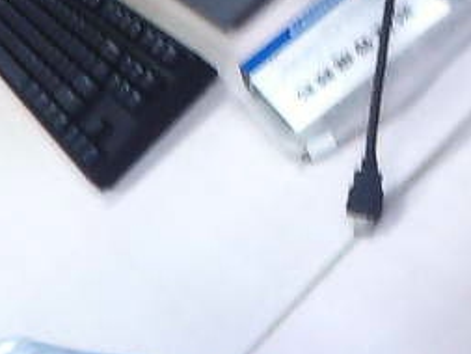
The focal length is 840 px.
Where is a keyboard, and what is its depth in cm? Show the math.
Pixel: (107, 81)
Edges: (31, 110), (131, 10)
Size in pixels = √((131 − 31)² + (110 − 10)²) = 141 px
Physical size ≈ 13.3 cm
Distance from the camera = focal length × physical size / size in pixels = 840 × 13.3 / 141 = 79.2 cm
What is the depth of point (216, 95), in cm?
68.6
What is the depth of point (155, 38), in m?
0.718
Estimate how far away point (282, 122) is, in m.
0.607
